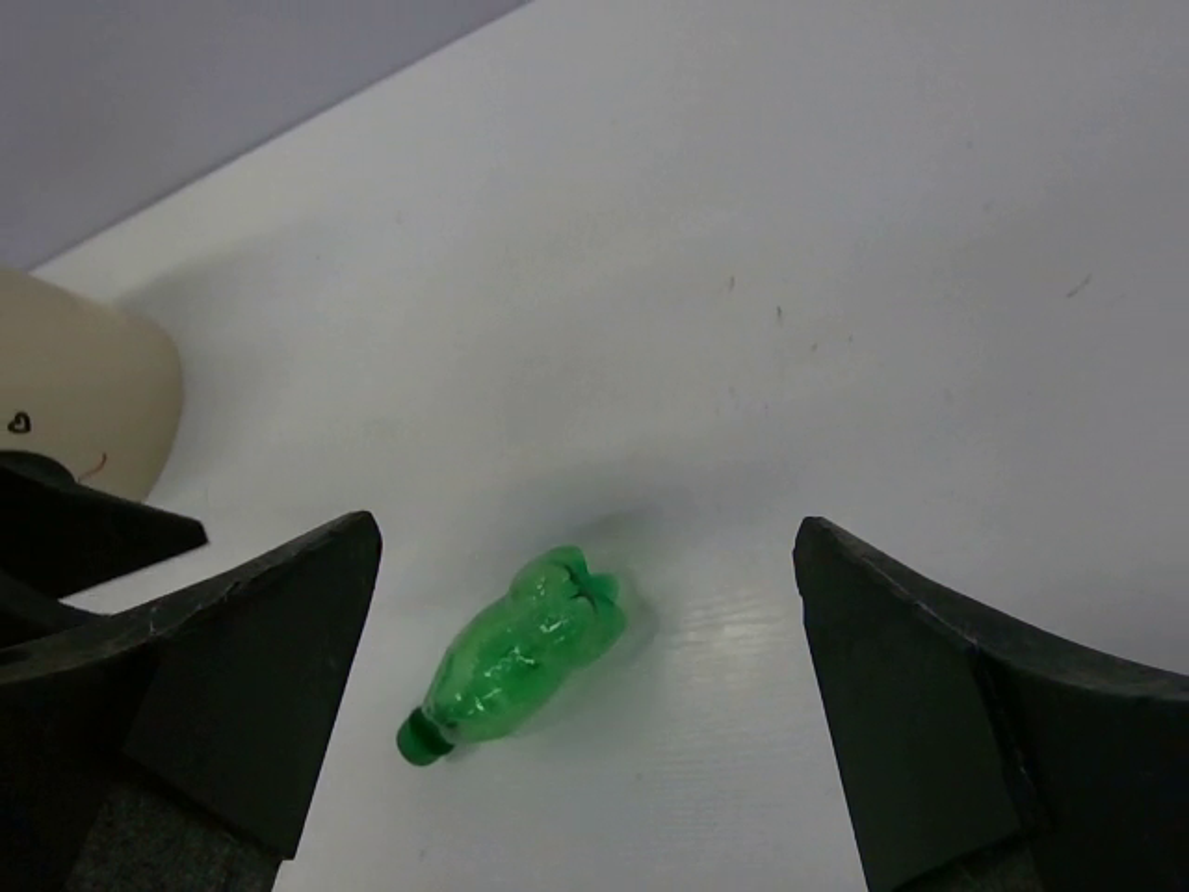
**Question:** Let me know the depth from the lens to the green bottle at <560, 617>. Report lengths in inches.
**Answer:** In camera coordinates, the green bottle at <560, 617> has a depth of 14.4 inches.

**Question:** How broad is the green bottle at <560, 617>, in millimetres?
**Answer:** The breadth of the green bottle at <560, 617> is about 58 millimetres.

